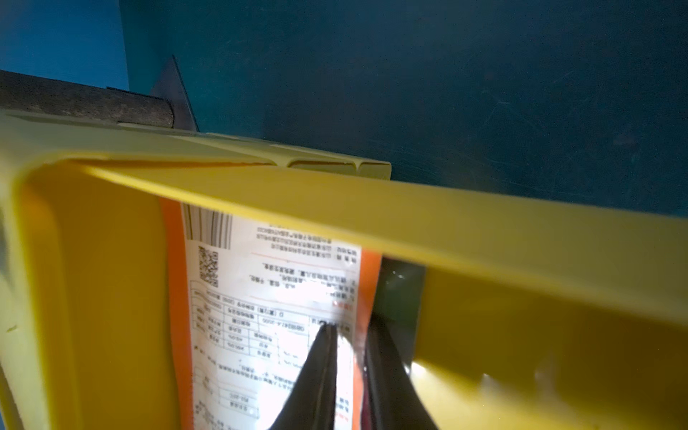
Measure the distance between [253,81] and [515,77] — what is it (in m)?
0.30

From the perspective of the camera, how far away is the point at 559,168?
0.574ft

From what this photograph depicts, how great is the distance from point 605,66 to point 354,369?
0.23 m

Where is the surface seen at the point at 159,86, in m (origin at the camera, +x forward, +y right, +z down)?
(0.459, -0.351, -0.210)

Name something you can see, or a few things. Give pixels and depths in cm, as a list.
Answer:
- seed bag (260, 297): 9.8 cm

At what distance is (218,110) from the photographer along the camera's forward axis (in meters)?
0.37

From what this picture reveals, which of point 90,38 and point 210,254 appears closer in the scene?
point 210,254

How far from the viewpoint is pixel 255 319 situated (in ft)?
0.33

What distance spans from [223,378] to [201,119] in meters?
0.40

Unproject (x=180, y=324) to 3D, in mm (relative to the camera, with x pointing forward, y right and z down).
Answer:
(111, -75, 52)

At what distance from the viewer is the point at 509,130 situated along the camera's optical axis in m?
0.19

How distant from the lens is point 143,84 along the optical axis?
0.49 metres

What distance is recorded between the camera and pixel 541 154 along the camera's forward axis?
18.0 centimetres

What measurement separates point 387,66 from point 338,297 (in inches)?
8.52

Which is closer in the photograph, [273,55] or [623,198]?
[623,198]

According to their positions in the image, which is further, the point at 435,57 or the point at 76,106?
the point at 76,106

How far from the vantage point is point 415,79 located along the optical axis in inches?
8.68

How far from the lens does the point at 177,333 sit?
112mm
